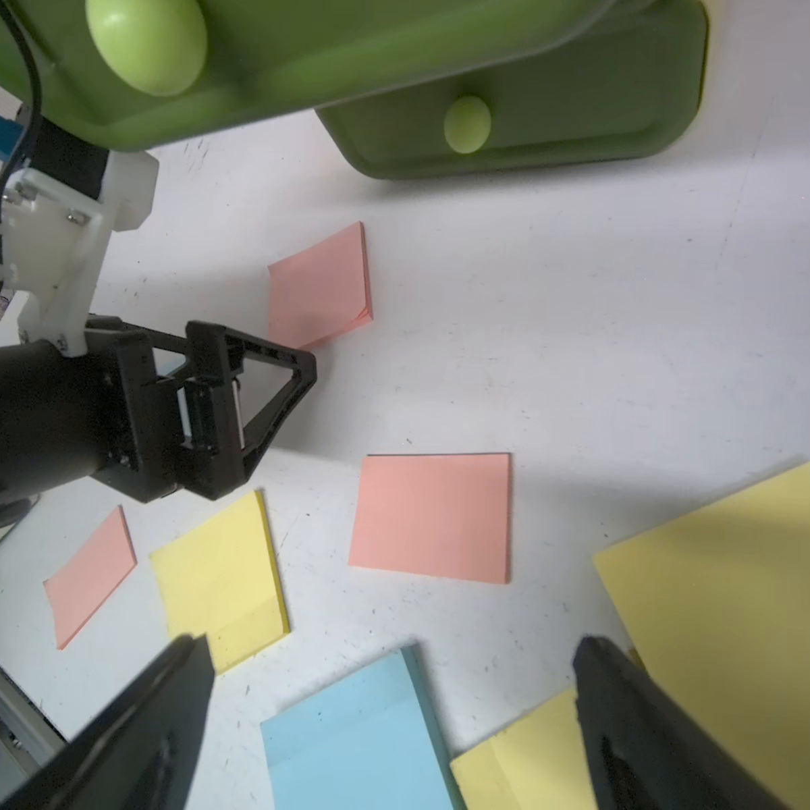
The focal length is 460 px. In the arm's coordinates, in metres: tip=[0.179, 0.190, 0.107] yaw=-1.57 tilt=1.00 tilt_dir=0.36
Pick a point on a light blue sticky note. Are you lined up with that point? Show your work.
Light blue sticky note: at (356, 752)
Where the gripper would land if it went straight down: (507, 650)
Offset right in the picture ≈ -0.063 m
Offset up in the picture ≈ -0.035 m
Picture right, in the arm's axes = (cos(yaw), sin(yaw)) = (cos(-1.57), sin(-1.57)) = (0.001, -1.000)
Picture up, in the arm's axes = (-sin(yaw), cos(yaw)) = (1.000, 0.001)
Move = offset right · picture right + offset up · picture up = -0.063 · (0.001, -1.000) + (-0.035) · (1.000, 0.001) = (-0.035, 0.063) m
New position = tip + move = (0.179, 0.190) + (-0.035, 0.063) = (0.144, 0.253) m
Distance to move = √((-0.035)² + 0.063²) = 0.072 m
Lined up (within 0.02 m)? 0.072 ≥ 0.02, so no
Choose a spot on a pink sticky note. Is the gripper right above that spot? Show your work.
Pink sticky note: at (433, 521)
Where the gripper would land if it went straight down: (507, 650)
Offset right in the picture ≈ -0.029 m
Offset up in the picture ≈ 0.049 m
Picture right, in the arm's axes = (cos(yaw), sin(yaw)) = (cos(-1.57), sin(-1.57)) = (0.001, -1.000)
Picture up, in the arm's axes = (-sin(yaw), cos(yaw)) = (1.000, 0.001)
Move = offset right · picture right + offset up · picture up = -0.029 · (0.001, -1.000) + 0.049 · (1.000, 0.001) = (0.049, 0.029) m
New position = tip + move = (0.179, 0.190) + (0.049, 0.029) = (0.228, 0.219) m
Distance to move = √(0.049² + 0.029²) = 0.057 m
Lined up (within 0.02 m)? 0.057 ≥ 0.02, so no
